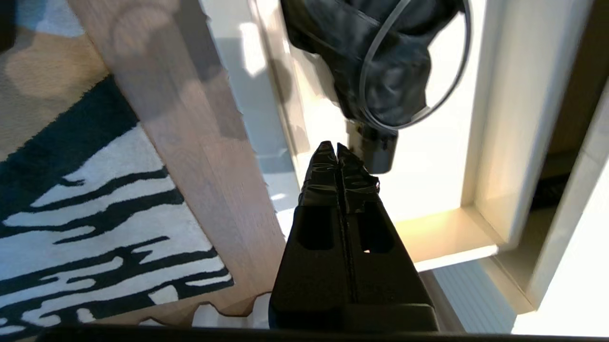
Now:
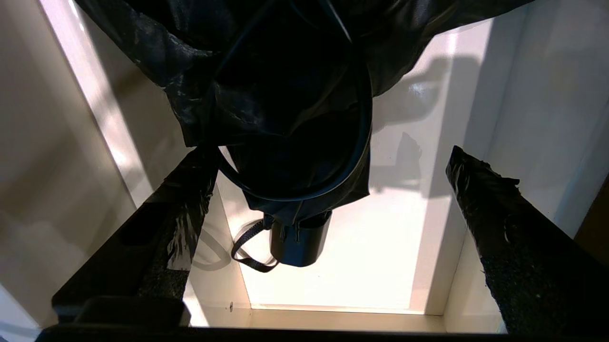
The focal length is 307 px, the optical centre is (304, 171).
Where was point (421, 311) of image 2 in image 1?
[459, 204]
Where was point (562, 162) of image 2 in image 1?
[549, 53]
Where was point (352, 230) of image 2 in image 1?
[406, 147]
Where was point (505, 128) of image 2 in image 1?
[504, 47]
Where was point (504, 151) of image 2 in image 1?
[506, 62]
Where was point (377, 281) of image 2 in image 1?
[424, 187]
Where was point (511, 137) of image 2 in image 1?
[510, 50]
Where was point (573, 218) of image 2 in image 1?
[561, 83]
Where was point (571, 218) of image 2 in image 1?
[560, 84]
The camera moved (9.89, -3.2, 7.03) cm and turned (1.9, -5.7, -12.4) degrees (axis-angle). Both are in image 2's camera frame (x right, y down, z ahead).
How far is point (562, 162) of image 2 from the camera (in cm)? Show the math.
Same point in image 1: (549, 53)
Lens distortion: small
Without the rotation = (549, 53) rotated by (-1.9, 5.7, 12.4) degrees = (622, 117)
Disparity in x = 622 - 562 = 60 px
Pixels from centre = 622 - 304 = 318 px
Depth = (focal length × move right - pixels from centre × move ahead) / disparity = (307 × 9.89 - 318 × 7.03) / 60 = (3036.23 - 2235.54) / 60 = 800.69 / 60 = 13.3 cm
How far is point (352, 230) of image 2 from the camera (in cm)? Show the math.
Same point in image 1: (406, 147)
Lens distortion: small
Without the rotation = (406, 147) rotated by (-1.9, 5.7, 12.4) degrees = (443, 183)
Disparity in x = 443 - 352 = 91 px
Pixels from centre = 443 - 304 = 139 px
Depth = (focal length × move right - pixels from centre × move ahead) / disparity = (307 × 9.89 - 139 × 7.03) / 91 = (3036.23 - 977.17) / 91 = 2059.06 / 91 = 22.6 cm
